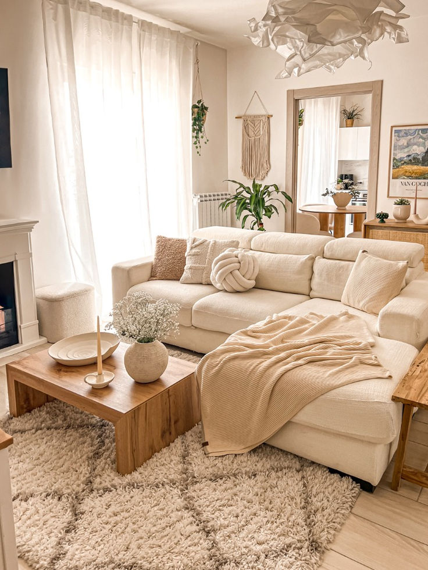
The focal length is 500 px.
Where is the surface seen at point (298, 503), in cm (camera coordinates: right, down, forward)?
(35, 90, 207)

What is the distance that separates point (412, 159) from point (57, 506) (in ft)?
15.1

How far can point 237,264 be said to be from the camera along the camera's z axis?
145 inches

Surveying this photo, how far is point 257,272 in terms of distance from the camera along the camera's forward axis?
3777 mm

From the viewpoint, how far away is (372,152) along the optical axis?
210 inches

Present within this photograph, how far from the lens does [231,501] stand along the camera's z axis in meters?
2.08

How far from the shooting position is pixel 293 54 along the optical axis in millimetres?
2289

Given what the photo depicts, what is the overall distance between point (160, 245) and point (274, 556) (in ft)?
9.28

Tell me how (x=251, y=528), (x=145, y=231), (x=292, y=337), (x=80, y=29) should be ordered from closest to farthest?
1. (x=251, y=528)
2. (x=292, y=337)
3. (x=80, y=29)
4. (x=145, y=231)

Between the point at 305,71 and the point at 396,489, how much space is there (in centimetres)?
196

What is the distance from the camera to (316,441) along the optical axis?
89.3 inches

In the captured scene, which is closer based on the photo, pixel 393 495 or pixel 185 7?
pixel 393 495

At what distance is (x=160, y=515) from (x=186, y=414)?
63cm

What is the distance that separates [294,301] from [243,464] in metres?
1.49

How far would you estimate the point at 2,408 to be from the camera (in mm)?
2898

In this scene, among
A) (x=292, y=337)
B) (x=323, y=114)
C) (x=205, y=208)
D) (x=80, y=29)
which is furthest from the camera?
(x=323, y=114)

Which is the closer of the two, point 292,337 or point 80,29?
point 292,337

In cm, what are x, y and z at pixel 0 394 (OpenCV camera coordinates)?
(-131, 67, 307)

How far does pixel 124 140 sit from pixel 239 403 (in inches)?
125

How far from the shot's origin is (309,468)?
230 cm

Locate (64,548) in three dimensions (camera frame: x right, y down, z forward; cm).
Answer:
(-55, 97, 184)

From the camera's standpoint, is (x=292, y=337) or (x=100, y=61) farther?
(x=100, y=61)

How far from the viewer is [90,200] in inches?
177
